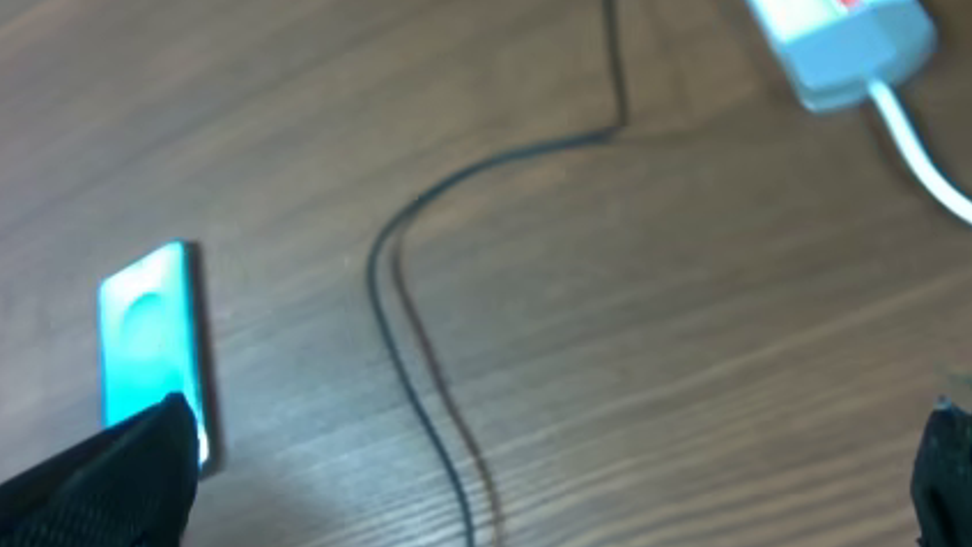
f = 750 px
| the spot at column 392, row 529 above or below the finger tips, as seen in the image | Below. |
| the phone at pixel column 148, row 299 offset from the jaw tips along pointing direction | 308 mm. |
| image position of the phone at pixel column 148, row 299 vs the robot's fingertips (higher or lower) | Higher. |
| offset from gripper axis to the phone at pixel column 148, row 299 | Left: 254 mm; down: 190 mm. |
